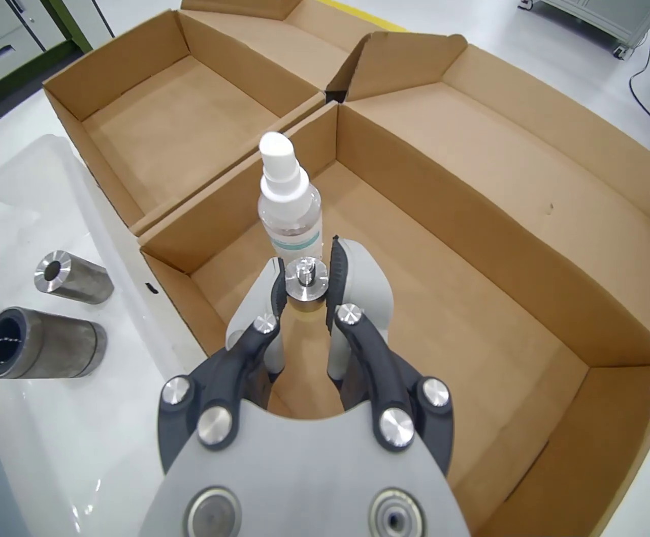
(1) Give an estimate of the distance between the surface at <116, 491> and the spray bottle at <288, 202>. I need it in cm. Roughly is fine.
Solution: 26cm
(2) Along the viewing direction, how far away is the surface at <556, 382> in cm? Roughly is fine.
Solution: 18cm
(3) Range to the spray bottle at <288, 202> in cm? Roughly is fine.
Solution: 13cm
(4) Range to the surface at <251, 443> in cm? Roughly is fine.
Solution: 5cm
